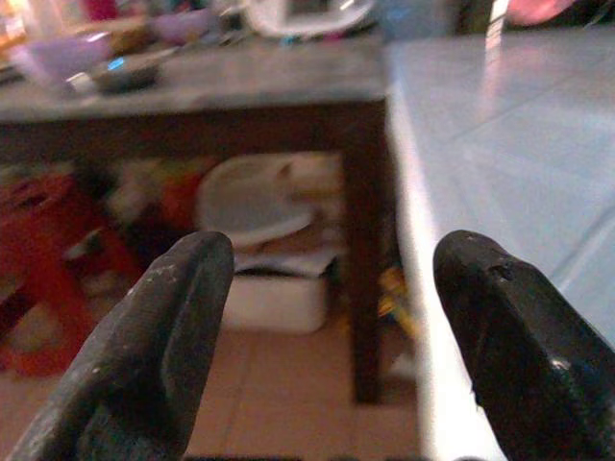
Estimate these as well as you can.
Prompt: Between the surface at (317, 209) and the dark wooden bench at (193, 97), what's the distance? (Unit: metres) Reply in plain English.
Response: The 3D distance between the surface at (317, 209) and the dark wooden bench at (193, 97) comes to 0.55 metres.

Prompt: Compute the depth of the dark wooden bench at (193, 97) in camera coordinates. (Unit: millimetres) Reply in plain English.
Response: In this image, the depth of the dark wooden bench at (193, 97) is roughly 498 millimetres.

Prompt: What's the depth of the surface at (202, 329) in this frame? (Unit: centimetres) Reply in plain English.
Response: The z-distance from the camera to the surface at (202, 329) is 8 centimetres.

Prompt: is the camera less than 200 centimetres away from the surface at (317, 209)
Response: Yes.

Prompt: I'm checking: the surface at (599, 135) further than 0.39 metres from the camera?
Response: No.

